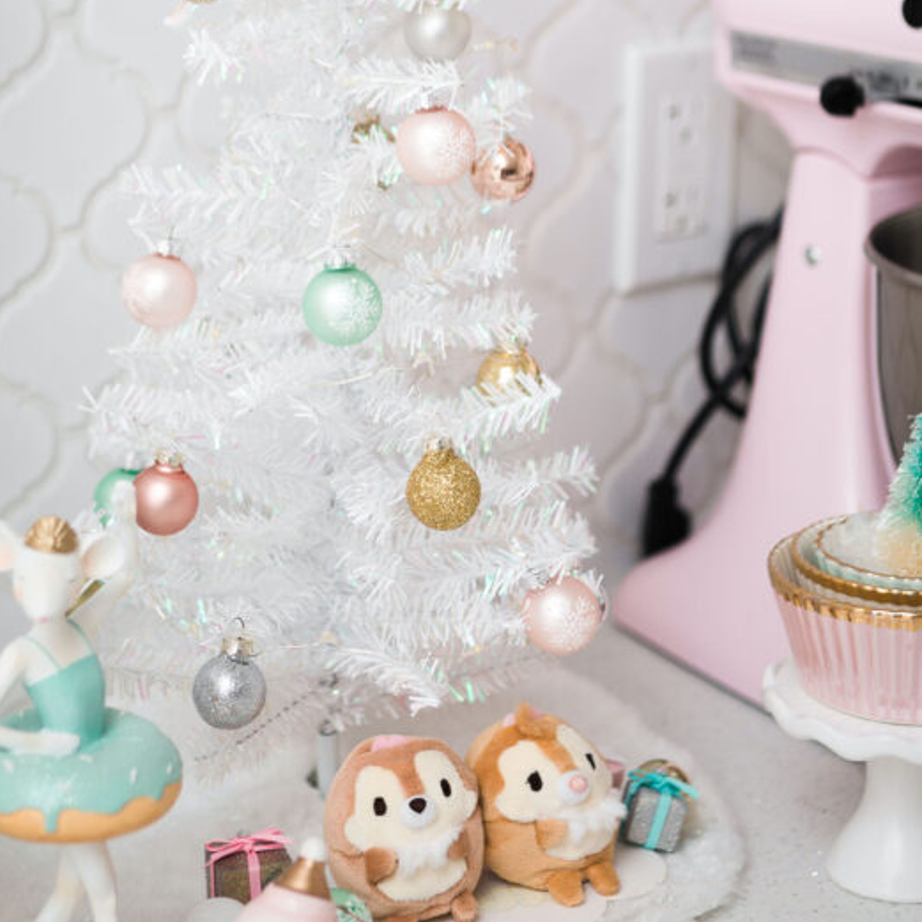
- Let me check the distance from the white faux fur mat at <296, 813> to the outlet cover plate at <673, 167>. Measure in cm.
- 37.9 cm
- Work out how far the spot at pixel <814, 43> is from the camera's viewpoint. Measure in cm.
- Its depth is about 126.8 cm.
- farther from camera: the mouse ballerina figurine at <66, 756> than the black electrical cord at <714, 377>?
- No
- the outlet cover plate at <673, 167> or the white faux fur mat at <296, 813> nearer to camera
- The closer one is the white faux fur mat.
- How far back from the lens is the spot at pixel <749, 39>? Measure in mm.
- Its depth is about 1305 mm.
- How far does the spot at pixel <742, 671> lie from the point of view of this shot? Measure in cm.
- Its depth is about 132.4 cm.
